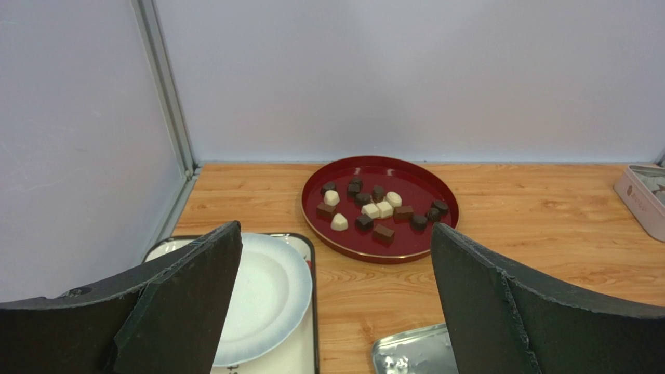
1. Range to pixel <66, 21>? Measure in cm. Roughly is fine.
41 cm
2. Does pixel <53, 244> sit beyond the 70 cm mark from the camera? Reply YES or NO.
NO
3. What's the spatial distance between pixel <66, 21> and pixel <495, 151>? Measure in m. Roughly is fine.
0.84 m
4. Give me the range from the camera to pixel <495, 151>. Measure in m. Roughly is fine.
0.82 m
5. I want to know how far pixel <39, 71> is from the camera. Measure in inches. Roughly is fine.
15 in
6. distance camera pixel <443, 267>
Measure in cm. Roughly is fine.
13 cm
